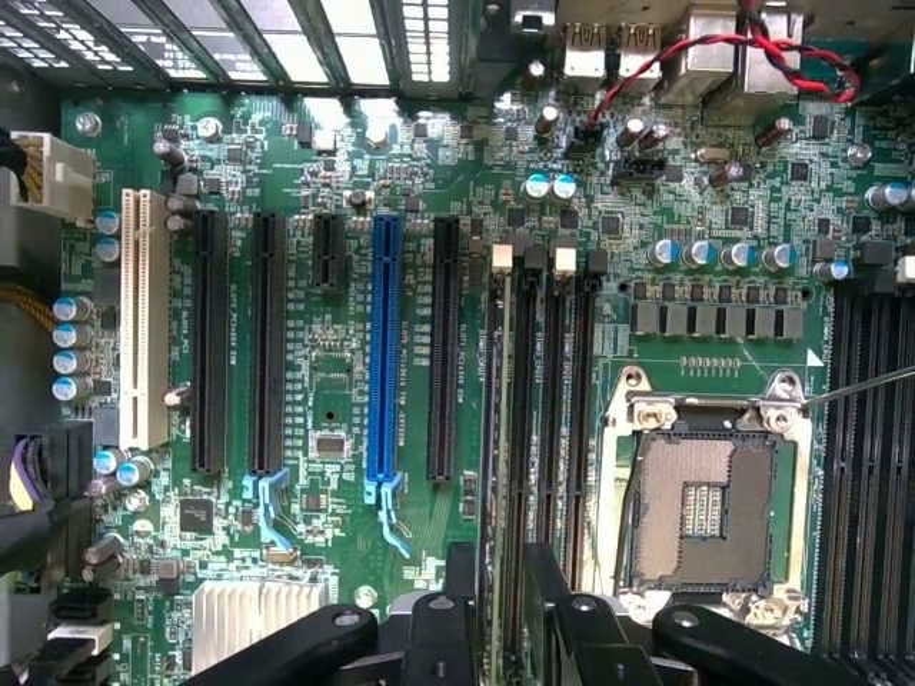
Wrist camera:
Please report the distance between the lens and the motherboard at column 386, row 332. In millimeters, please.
192

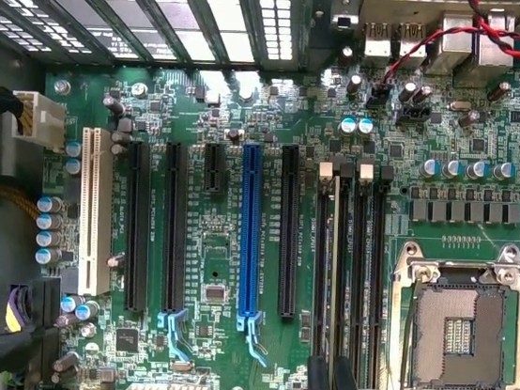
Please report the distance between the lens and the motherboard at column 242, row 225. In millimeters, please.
196

